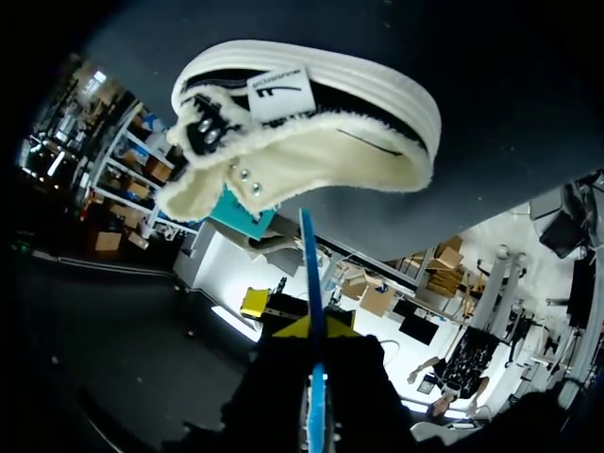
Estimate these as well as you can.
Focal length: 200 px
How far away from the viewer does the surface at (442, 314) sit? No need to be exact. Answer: 235 cm.
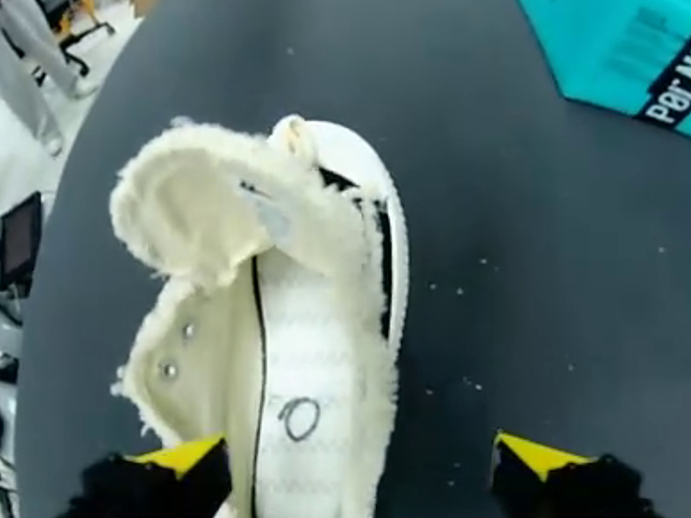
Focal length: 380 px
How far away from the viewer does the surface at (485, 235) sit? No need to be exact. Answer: 23 cm.
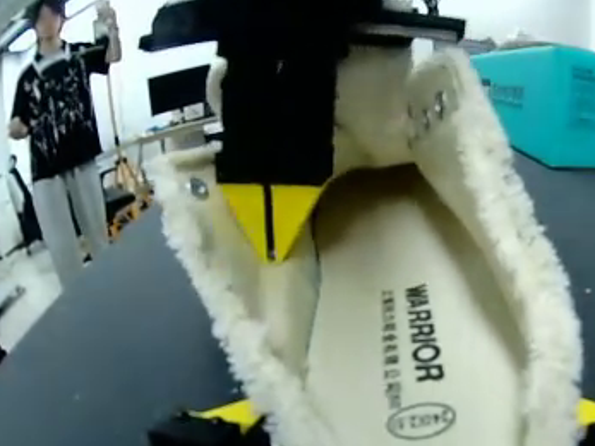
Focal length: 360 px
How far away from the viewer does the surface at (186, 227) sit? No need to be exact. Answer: 12 cm.
